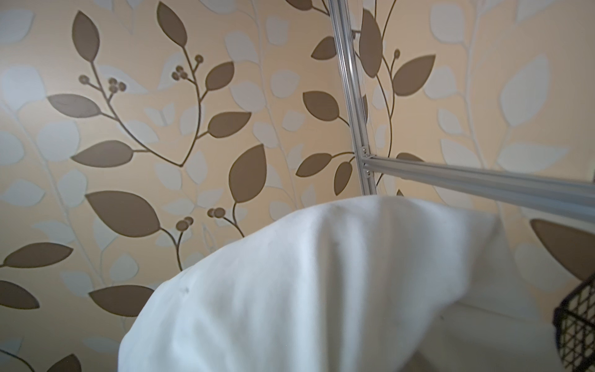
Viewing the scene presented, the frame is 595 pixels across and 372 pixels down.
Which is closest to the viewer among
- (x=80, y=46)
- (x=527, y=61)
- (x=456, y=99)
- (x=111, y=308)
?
(x=527, y=61)

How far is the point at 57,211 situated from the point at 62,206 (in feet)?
0.046

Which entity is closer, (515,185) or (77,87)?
(515,185)

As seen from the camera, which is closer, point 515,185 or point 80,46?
point 515,185

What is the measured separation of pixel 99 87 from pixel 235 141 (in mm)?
295

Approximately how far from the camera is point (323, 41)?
57.1 centimetres

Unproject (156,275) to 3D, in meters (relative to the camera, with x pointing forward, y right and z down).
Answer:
(0.539, -0.377, 0.229)

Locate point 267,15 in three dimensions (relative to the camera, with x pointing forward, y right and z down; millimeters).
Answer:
(527, -87, -391)

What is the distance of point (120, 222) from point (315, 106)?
0.563 m

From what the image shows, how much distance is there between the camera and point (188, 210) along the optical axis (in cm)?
53.5

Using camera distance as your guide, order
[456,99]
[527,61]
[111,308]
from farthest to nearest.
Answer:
[111,308] → [456,99] → [527,61]

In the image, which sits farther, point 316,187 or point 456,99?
point 316,187

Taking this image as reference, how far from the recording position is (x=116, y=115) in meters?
0.464

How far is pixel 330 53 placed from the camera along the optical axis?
0.580 m

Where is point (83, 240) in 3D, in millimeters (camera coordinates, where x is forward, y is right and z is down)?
(484, -509, 129)

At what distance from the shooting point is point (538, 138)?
253mm

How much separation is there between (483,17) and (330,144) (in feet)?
1.279

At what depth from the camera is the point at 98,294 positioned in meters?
0.510

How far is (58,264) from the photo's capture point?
0.479 meters

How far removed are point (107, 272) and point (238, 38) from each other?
625 millimetres

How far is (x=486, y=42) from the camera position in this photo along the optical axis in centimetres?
27.7

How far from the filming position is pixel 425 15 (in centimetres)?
34.4

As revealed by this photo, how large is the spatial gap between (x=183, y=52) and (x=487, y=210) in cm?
67.3
